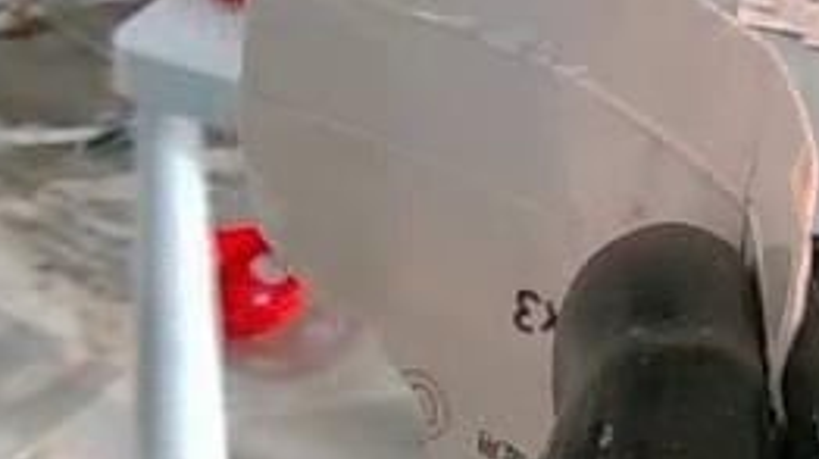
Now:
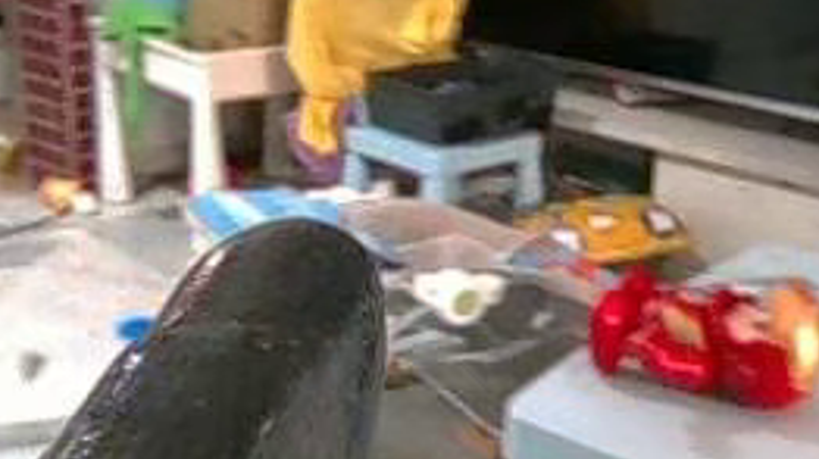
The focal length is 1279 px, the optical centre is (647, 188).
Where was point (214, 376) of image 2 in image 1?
on the gripper
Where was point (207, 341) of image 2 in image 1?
on the gripper
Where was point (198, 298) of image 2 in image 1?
on the gripper
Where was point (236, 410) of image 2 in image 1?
on the gripper
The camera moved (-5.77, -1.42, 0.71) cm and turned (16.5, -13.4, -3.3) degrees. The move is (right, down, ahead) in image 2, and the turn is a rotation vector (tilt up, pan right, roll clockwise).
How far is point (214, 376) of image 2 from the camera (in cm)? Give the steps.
In image 1: it moves with the camera, so can't triangulate
Depth by eye ≈ 7.3 cm
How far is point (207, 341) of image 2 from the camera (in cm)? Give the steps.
In image 1: it moves with the camera, so can't triangulate
Depth by eye ≈ 7.7 cm
